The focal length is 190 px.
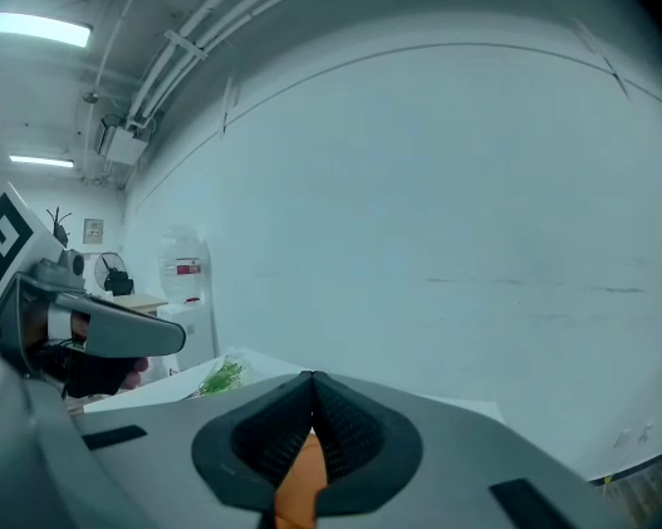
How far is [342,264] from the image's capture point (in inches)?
28.76

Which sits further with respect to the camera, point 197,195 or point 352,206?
point 197,195

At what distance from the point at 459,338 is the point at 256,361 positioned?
2.306 feet

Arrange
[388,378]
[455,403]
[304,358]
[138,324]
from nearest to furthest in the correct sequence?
[138,324]
[455,403]
[388,378]
[304,358]

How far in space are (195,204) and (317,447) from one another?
162.3cm

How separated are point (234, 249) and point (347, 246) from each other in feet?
2.213

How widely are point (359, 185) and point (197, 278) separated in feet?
3.625

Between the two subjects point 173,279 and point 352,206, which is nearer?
point 352,206

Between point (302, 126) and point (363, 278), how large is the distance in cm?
79.5

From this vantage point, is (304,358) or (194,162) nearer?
(304,358)

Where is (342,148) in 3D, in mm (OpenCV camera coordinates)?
(54, -488, 744)

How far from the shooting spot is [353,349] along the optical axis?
27.37 inches

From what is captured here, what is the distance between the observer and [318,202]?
782 mm

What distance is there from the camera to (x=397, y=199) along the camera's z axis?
0.652 m

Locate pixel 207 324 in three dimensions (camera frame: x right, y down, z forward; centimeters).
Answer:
(-81.0, 39.2, 105.9)

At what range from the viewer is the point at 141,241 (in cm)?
194.2

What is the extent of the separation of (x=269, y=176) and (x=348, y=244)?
1.855ft

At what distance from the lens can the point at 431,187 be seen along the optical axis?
605 millimetres

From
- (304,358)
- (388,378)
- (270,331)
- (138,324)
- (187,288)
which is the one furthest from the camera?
(187,288)

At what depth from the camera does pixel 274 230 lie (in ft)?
2.875

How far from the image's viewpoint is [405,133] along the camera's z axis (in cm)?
64.0

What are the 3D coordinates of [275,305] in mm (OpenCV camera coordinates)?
(-262, 197, 861)

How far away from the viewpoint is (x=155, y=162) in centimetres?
185.2
